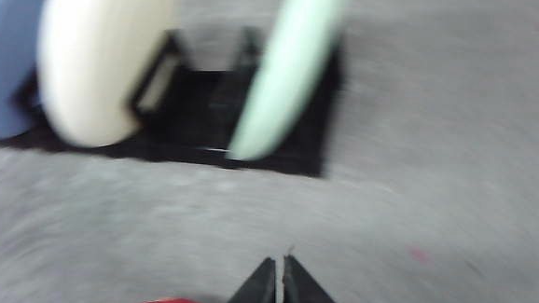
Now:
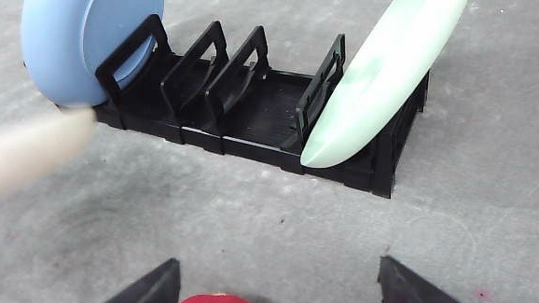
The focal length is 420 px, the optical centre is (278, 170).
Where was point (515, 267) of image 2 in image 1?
[440, 221]
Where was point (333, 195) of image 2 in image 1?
[270, 183]
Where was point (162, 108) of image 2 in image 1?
hidden
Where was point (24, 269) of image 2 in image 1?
out of view
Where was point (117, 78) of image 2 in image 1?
[39, 102]
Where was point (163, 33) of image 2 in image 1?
hidden
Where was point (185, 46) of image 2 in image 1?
hidden
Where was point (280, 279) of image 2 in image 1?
[228, 273]
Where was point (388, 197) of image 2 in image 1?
[320, 176]
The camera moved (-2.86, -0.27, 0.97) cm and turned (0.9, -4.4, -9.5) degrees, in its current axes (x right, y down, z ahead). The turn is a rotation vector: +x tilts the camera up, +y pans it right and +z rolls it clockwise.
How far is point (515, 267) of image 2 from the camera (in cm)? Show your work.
Match in image 1: (440, 221)
Lens distortion: small
Corrected for the turn = (440, 221) rotated by (-0.9, 4.4, 9.5) degrees = (467, 259)
Parallax in x = 467 - 515 = -48 px
Pixels from centre = 467 - 278 = 189 px
Depth = (focal length · move right - pixels from centre · move ahead) / parallax = (420 · (-2.86) - 189 · 0.97) / (-48) = (-1201.2 - 183.33) / (-48) = -1384.53 / (-48) = 28.8 cm
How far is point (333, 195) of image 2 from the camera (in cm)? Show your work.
Match in image 1: (270, 183)
Lens distortion: small
Corrected for the turn = (270, 183) rotated by (-0.9, 4.4, 9.5) degrees = (300, 191)
Parallax in x = 300 - 333 = -33 px
Pixels from centre = 300 - 278 = 22 px
Depth = (focal length · move right - pixels from centre · move ahead) / parallax = (420 · (-2.86) - 22 · 0.97) / (-33) = (-1201.2 - 21.34) / (-33) = -1222.54 / (-33) = 37.0 cm
